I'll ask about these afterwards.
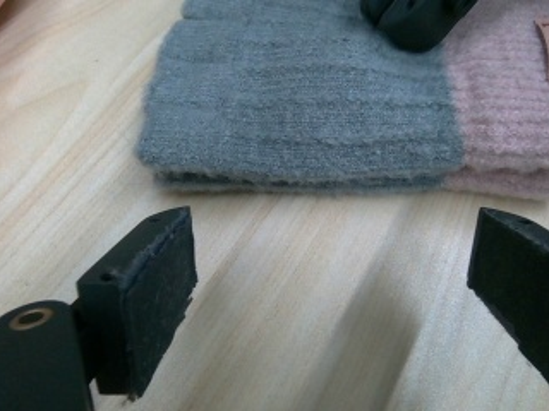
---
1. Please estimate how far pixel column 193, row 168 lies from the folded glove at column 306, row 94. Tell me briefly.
It's about 0.045m.
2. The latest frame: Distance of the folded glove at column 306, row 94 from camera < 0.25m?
yes
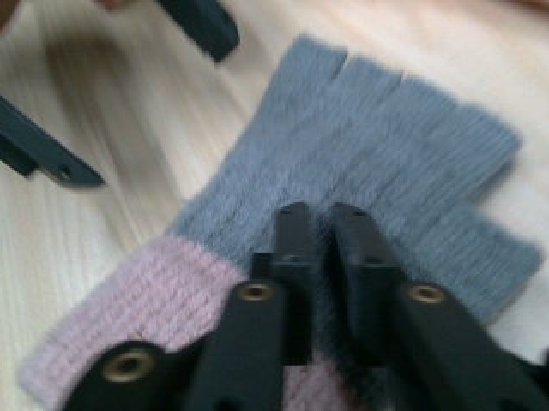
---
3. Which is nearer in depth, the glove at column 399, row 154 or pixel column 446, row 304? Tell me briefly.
Going with pixel column 446, row 304.
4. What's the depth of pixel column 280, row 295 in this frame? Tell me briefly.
0.066m, roughly.
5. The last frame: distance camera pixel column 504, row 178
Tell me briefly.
Approximately 0.135m.
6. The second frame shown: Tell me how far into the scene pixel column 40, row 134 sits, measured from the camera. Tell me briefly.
Approximately 0.116m.
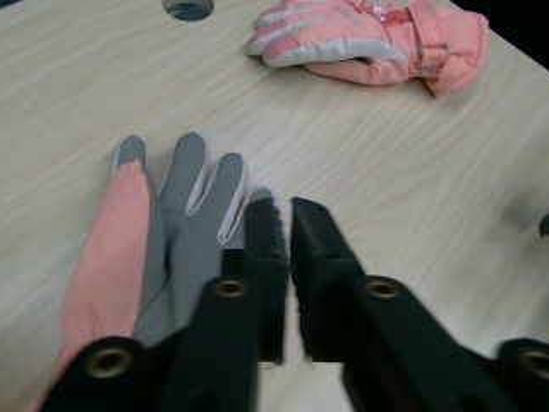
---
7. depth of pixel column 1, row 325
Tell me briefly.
It's about 0.209m away.
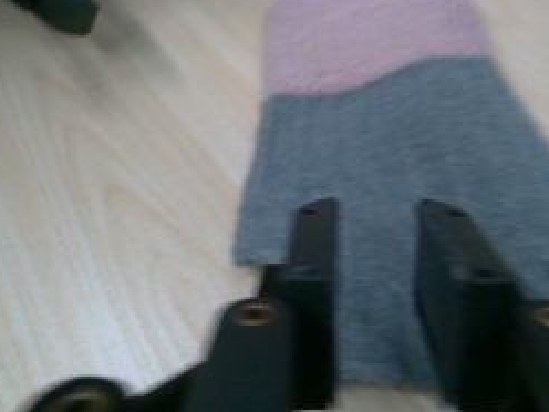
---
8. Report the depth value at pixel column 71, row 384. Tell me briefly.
The depth is 0.064m.
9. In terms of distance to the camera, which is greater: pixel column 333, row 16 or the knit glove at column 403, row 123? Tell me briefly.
Pixel column 333, row 16 is further away.
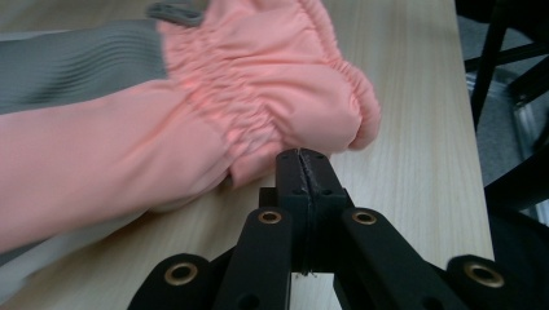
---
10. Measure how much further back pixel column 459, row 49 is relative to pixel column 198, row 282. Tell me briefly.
About 0.151m further away.
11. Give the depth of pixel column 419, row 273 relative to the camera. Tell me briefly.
It's 0.052m away.
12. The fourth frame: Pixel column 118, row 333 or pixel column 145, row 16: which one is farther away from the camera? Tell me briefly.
Pixel column 145, row 16 is further.
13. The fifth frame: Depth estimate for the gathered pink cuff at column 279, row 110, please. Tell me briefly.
Roughly 0.102m from the viewpoint.
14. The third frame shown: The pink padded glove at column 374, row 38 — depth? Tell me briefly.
Looks like 0.309m.
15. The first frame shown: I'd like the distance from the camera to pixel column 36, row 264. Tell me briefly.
About 0.117m.
